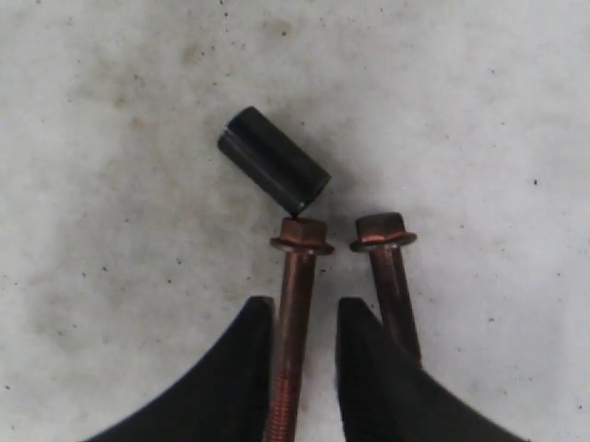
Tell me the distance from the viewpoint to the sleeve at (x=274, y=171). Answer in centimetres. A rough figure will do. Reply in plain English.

Estimated at 14cm.

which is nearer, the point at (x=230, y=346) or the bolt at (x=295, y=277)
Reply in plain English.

Going with the point at (x=230, y=346).

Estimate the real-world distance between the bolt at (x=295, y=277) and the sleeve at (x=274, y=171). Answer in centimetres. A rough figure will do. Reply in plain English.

3cm or so.

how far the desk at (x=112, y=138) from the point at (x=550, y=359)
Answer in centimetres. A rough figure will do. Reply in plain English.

About 16cm apart.

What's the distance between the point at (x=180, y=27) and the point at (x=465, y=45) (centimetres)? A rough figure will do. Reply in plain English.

Approximately 10cm.

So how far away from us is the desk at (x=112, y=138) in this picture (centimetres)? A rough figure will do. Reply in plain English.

16cm, roughly.

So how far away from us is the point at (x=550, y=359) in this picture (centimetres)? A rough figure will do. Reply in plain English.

The point at (x=550, y=359) sits about 14cm away.

